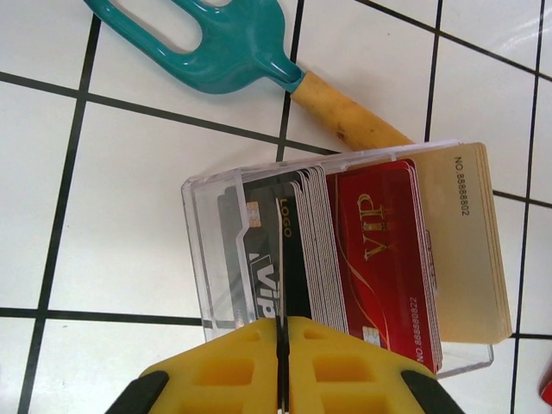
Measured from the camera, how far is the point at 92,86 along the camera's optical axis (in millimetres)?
157

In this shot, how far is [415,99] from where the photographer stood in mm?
221

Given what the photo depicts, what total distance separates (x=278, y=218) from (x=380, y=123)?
9.1 centimetres

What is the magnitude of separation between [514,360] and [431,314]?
17.1cm

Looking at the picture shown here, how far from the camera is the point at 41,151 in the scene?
15.0 cm

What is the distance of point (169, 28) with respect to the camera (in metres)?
0.169

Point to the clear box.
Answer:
(205,258)

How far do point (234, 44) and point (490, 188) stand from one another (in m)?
0.138

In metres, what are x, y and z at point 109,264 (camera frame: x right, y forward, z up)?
(-0.077, 0.158, -0.025)

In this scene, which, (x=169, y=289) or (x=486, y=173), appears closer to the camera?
(x=486, y=173)

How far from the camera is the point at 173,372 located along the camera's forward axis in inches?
2.52

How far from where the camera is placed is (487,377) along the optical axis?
0.235 m

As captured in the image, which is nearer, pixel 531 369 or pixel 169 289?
pixel 169 289

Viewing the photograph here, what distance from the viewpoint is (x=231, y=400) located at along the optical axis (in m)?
0.057

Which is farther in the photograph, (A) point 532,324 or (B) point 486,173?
(A) point 532,324

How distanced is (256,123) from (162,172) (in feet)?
0.184

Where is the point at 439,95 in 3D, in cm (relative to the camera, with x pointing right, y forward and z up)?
(11.0, 22.8, 7.8)

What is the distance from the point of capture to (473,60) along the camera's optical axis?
24.0 cm
